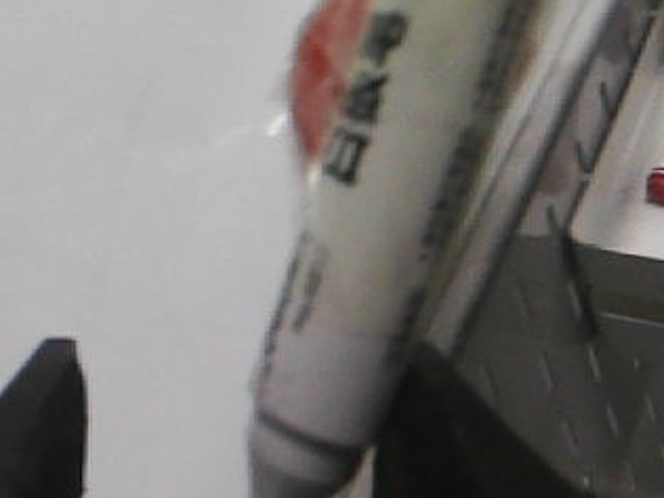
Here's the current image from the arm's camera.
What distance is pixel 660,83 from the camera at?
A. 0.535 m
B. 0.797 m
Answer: A
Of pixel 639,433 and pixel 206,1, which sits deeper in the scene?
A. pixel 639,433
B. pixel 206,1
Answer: A
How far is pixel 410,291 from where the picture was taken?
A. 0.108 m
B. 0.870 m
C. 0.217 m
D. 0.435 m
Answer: A
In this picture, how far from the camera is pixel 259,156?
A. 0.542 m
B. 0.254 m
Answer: B
